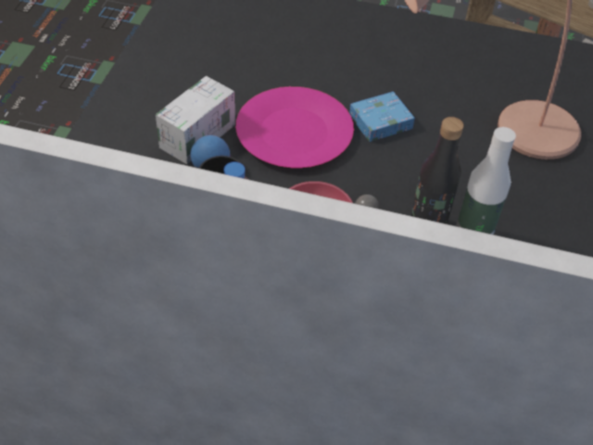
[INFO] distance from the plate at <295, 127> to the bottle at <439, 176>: 0.36 m.
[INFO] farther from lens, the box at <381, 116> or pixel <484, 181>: The box at <381, 116>.
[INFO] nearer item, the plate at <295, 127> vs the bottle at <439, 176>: The bottle.
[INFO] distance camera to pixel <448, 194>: 1.27 m.
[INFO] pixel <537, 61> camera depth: 1.67 m.
